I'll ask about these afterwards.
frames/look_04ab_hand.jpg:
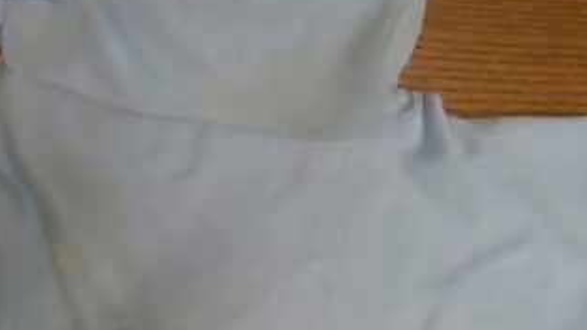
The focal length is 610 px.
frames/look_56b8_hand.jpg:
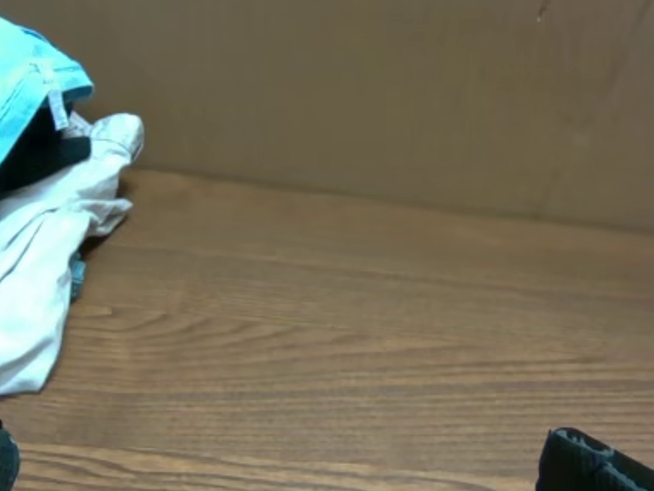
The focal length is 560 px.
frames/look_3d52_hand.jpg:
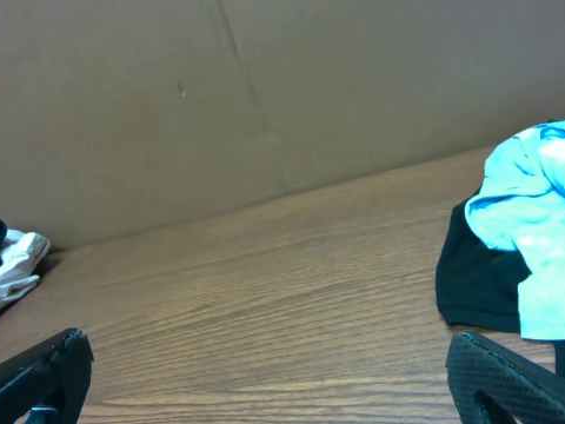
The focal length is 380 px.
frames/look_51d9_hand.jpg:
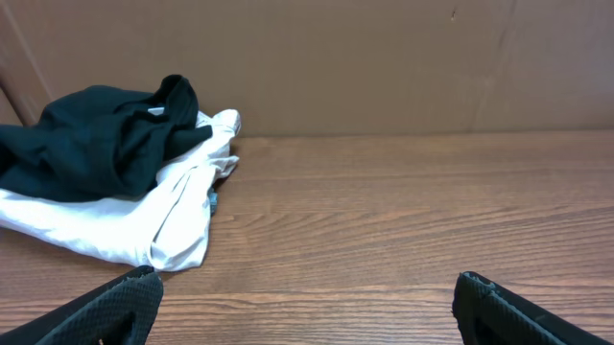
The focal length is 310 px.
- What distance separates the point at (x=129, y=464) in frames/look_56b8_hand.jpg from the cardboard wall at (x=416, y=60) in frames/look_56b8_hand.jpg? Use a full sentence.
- Going straight from the point at (x=129, y=464) in frames/look_56b8_hand.jpg to the cardboard wall at (x=416, y=60) in frames/look_56b8_hand.jpg covers 446mm.
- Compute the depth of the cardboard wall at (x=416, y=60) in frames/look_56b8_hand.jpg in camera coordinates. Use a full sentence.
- The distance between the camera and the cardboard wall at (x=416, y=60) in frames/look_56b8_hand.jpg comes out to 556mm.
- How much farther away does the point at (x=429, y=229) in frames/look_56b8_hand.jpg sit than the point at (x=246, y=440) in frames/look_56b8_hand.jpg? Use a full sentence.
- The additional distance from the camera to the point at (x=429, y=229) in frames/look_56b8_hand.jpg, beyond the point at (x=246, y=440) in frames/look_56b8_hand.jpg, is 292mm.
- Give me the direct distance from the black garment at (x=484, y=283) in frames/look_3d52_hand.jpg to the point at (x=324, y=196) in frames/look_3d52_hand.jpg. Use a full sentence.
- Measured in 3D, the distance from the black garment at (x=484, y=283) in frames/look_3d52_hand.jpg to the point at (x=324, y=196) in frames/look_3d52_hand.jpg is 304mm.
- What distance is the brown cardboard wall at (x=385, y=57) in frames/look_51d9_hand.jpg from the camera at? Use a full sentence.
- The range from the camera to the brown cardboard wall at (x=385, y=57) in frames/look_51d9_hand.jpg is 538mm.
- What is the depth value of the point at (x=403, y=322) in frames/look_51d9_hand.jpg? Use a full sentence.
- The point at (x=403, y=322) in frames/look_51d9_hand.jpg has a depth from the camera of 269mm.
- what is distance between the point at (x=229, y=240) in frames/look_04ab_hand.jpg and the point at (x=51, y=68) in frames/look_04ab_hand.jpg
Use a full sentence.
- The distance of the point at (x=229, y=240) in frames/look_04ab_hand.jpg from the point at (x=51, y=68) in frames/look_04ab_hand.jpg is about 103mm.
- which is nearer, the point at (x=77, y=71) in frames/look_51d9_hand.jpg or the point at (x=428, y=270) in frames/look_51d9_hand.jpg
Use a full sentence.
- When the point at (x=77, y=71) in frames/look_51d9_hand.jpg and the point at (x=428, y=270) in frames/look_51d9_hand.jpg are compared by distance to the camera, the closer is the point at (x=428, y=270) in frames/look_51d9_hand.jpg.
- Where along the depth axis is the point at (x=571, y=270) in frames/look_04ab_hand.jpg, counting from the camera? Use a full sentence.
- The camera sees the point at (x=571, y=270) in frames/look_04ab_hand.jpg at a depth of 300mm.
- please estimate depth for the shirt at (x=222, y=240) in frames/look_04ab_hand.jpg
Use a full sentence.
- In camera coordinates, the shirt at (x=222, y=240) in frames/look_04ab_hand.jpg has a depth of 257mm.
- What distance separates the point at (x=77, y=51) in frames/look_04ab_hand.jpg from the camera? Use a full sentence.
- The distance between the lens and the point at (x=77, y=51) in frames/look_04ab_hand.jpg is 247mm.
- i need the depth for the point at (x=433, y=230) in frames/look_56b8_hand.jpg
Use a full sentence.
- The depth of the point at (x=433, y=230) in frames/look_56b8_hand.jpg is 597mm.
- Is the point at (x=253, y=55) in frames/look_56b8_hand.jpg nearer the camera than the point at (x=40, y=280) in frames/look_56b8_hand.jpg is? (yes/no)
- No
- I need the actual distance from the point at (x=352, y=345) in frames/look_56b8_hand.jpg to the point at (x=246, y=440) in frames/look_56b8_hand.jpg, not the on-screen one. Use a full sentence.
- The point at (x=352, y=345) in frames/look_56b8_hand.jpg and the point at (x=246, y=440) in frames/look_56b8_hand.jpg are 118mm apart.
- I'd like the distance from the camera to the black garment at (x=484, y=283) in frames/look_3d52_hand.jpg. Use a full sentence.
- As far as I can tell, the black garment at (x=484, y=283) in frames/look_3d52_hand.jpg is 336mm from the camera.
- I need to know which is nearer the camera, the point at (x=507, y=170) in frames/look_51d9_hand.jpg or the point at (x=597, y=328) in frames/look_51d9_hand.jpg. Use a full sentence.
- From the camera's viewpoint, the closer of the point at (x=507, y=170) in frames/look_51d9_hand.jpg and the point at (x=597, y=328) in frames/look_51d9_hand.jpg is the point at (x=597, y=328) in frames/look_51d9_hand.jpg.
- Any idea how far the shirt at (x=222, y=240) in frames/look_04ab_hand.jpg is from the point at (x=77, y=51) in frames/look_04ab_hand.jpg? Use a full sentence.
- The distance from the shirt at (x=222, y=240) in frames/look_04ab_hand.jpg to the point at (x=77, y=51) in frames/look_04ab_hand.jpg is 99mm.
